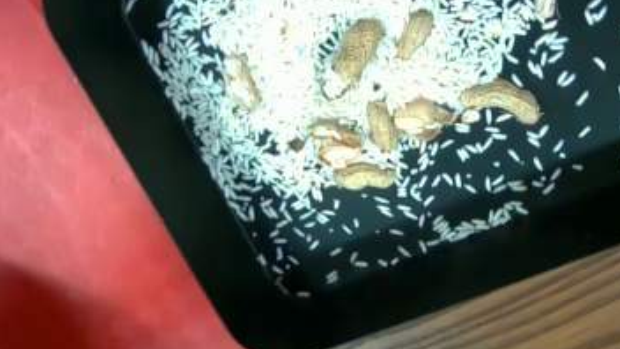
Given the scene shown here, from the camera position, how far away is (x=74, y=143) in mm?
285

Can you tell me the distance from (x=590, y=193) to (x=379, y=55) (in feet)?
0.363

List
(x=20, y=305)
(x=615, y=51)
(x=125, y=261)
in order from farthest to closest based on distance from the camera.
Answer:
(x=20, y=305), (x=125, y=261), (x=615, y=51)

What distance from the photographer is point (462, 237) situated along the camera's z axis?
0.257 meters

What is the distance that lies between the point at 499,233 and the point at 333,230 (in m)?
0.077

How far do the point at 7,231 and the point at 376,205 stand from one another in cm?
18.8

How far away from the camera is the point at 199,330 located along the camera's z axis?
302 mm

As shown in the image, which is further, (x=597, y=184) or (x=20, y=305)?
(x=20, y=305)

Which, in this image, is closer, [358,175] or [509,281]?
[509,281]

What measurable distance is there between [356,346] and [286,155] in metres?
0.105

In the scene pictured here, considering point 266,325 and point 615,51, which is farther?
point 266,325

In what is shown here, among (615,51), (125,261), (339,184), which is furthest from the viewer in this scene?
(125,261)

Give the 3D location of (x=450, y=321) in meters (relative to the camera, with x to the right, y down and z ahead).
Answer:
(0.069, 0.073, 0.274)

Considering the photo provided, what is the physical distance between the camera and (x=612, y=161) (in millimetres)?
234

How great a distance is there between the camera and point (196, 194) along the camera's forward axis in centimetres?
26.4

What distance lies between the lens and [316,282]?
28.0cm

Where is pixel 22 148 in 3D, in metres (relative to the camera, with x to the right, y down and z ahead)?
(-0.136, -0.012, 0.291)

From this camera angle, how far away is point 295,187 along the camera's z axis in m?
0.266

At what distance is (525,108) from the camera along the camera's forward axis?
0.235 m

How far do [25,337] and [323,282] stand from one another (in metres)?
0.169

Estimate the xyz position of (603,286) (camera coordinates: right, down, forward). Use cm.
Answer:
(13.9, 5.3, 25.3)

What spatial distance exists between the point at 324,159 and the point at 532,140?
0.092 meters

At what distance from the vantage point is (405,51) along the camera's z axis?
0.237 meters
